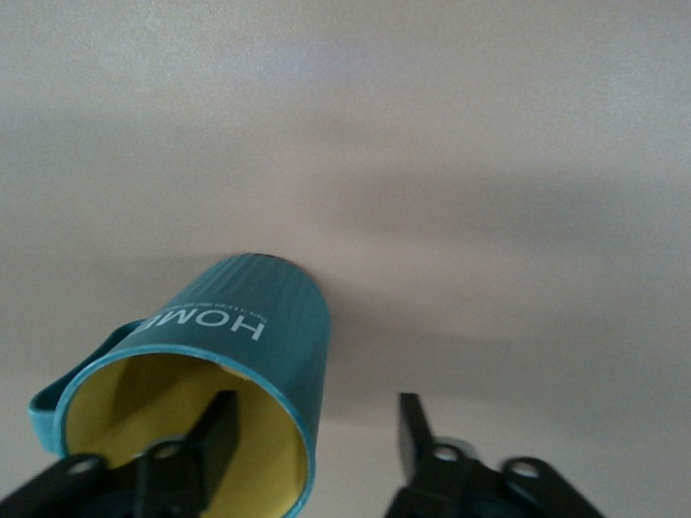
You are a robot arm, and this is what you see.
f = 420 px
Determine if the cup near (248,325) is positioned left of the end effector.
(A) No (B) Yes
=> B
